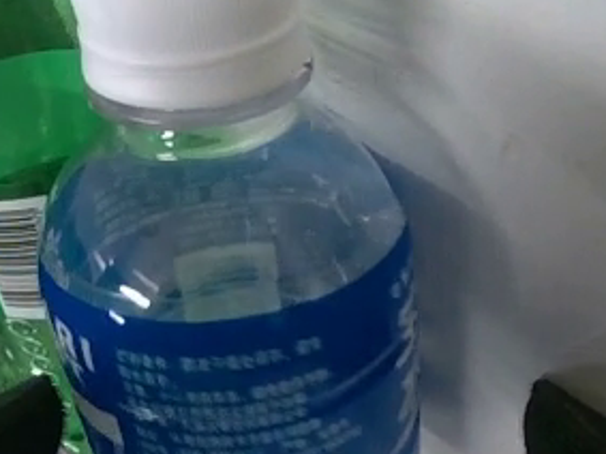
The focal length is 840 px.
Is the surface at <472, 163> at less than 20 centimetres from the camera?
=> yes
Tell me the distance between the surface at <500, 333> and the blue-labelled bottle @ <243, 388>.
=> ~5.2 centimetres
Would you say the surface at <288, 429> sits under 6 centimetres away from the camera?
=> no
